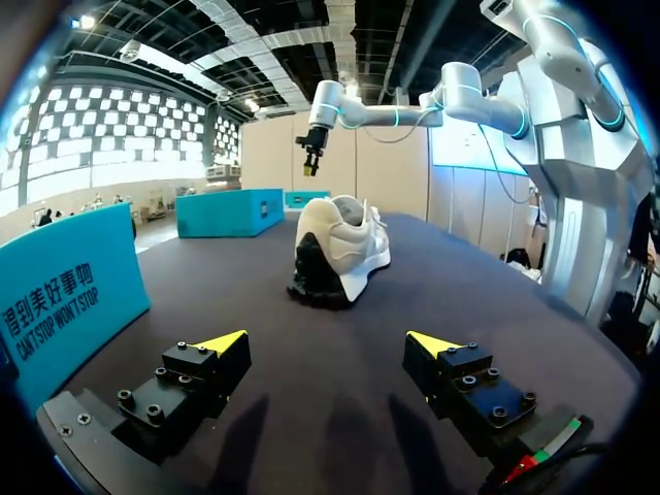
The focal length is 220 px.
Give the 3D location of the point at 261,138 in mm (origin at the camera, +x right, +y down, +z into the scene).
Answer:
(-877, -1490, 2487)

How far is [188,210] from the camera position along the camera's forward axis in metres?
0.59

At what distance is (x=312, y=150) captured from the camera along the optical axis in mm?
713

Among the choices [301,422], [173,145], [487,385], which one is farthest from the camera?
[173,145]

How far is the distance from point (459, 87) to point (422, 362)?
66.3cm

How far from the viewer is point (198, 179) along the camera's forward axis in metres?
6.08

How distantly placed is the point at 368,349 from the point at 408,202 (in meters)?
2.33

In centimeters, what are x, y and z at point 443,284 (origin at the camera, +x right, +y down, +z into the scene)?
(17.9, 4.9, 30.2)

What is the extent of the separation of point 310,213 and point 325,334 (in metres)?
0.13

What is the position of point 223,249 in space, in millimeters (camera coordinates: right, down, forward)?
(-257, -8, 491)

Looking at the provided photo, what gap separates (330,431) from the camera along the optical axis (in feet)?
0.33

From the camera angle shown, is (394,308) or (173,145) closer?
(394,308)

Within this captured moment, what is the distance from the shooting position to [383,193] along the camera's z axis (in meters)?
2.31

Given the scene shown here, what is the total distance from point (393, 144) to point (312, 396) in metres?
2.46

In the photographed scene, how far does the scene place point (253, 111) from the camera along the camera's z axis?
6.38 m

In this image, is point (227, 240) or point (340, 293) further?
point (227, 240)

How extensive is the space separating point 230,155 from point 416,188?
6.93 meters

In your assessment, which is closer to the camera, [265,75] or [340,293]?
[340,293]

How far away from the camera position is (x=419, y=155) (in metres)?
2.05

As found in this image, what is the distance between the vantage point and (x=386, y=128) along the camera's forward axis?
206.9cm

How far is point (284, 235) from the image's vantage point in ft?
2.08

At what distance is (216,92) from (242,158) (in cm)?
518.1

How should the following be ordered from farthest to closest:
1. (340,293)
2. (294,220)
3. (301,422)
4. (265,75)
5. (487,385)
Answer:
(265,75)
(294,220)
(340,293)
(301,422)
(487,385)
